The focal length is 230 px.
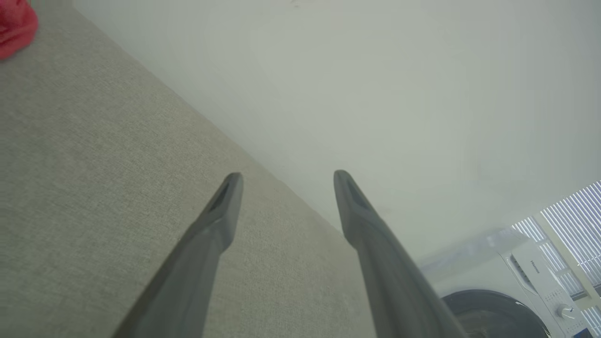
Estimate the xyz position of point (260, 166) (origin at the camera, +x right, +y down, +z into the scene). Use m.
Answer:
(-0.075, 0.008, 0.462)

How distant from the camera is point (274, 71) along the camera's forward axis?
0.538 meters

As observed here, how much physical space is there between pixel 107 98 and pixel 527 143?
3.677 ft

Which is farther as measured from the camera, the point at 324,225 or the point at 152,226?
the point at 324,225

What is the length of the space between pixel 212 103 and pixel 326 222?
15.93 inches

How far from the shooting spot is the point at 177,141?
298 mm

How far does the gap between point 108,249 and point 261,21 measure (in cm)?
48.4

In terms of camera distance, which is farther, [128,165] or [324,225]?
[324,225]

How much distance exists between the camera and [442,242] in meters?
1.004

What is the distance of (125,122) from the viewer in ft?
0.805

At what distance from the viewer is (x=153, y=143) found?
0.260m

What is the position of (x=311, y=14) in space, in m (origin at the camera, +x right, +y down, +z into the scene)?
(0.028, -0.317, 0.484)

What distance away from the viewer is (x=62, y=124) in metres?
0.188

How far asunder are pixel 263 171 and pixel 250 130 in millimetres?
195

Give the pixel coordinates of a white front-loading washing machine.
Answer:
(530,272)

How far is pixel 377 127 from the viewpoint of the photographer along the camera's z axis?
659mm

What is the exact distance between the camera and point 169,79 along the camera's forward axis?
51.7cm

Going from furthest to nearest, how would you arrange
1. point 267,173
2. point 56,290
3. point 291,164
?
point 291,164
point 267,173
point 56,290
